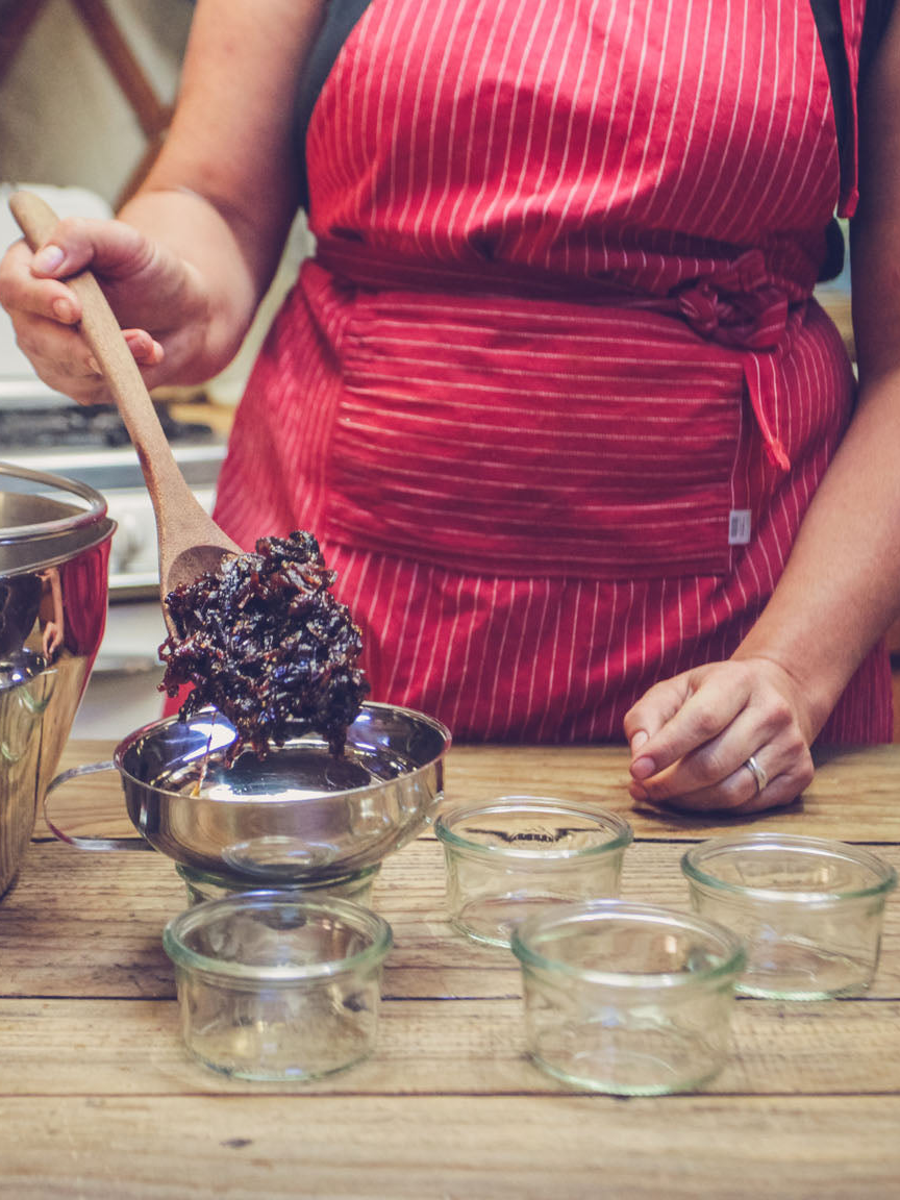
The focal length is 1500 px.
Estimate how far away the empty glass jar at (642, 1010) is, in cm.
47.6
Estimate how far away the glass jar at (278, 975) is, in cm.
49.3
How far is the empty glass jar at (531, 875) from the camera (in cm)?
58.7
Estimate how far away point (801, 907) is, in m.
0.539
